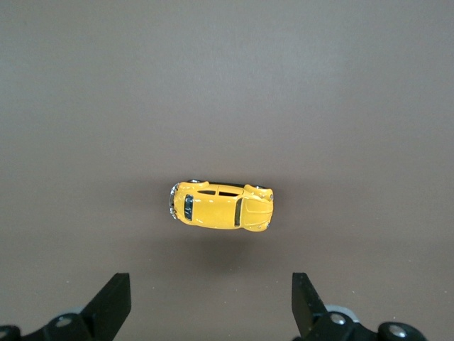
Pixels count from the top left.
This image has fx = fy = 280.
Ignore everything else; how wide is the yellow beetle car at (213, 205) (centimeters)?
4.8
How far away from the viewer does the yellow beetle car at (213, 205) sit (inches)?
10.6
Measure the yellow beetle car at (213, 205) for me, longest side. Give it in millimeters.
110
